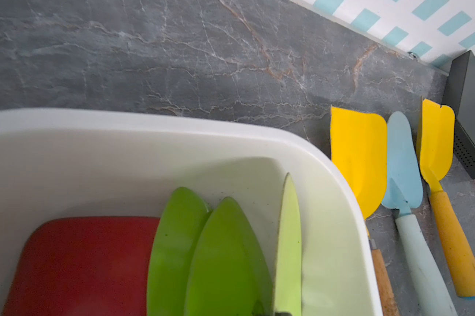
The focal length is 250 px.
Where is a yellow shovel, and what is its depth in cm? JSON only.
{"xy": [436, 132], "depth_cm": 28.3}
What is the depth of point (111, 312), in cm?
9.5
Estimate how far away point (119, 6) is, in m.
0.147
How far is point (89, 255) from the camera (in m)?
0.103
